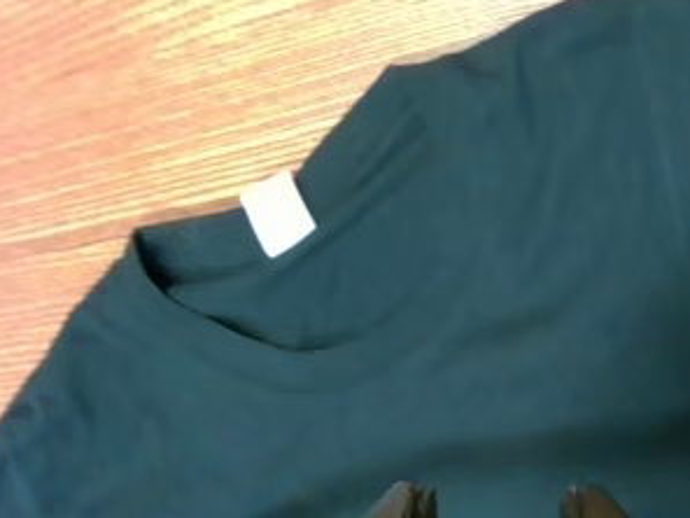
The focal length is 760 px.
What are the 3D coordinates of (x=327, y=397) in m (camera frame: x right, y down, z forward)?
(-0.006, 0.065, 0.367)

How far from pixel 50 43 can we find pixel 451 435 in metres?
0.297

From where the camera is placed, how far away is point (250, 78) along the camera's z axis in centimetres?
38.1

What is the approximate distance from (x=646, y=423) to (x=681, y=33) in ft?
0.529

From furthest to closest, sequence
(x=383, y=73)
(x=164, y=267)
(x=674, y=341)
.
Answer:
(x=164, y=267)
(x=383, y=73)
(x=674, y=341)

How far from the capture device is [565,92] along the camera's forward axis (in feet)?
1.016

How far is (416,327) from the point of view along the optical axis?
0.344 metres

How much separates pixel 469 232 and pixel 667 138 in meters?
0.094

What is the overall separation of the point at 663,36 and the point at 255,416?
0.258 m

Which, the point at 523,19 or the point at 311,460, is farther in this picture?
the point at 311,460

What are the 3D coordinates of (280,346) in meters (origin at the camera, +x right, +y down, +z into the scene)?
(-0.029, 0.042, 0.379)

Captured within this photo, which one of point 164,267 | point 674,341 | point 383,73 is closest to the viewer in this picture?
point 674,341

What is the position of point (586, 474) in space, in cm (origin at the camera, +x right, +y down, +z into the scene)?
(10.3, 9.2, 31.1)

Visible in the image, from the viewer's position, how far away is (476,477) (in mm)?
333

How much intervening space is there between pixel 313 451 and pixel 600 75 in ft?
0.713

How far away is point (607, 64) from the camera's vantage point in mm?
301

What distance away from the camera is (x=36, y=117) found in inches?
17.46

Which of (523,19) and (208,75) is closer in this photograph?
(523,19)

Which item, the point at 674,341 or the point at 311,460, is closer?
the point at 674,341

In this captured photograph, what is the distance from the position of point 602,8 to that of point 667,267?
0.112 m

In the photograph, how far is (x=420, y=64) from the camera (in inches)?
13.37

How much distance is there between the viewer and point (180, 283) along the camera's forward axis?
404 millimetres

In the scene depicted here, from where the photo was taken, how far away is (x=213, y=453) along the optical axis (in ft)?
1.302
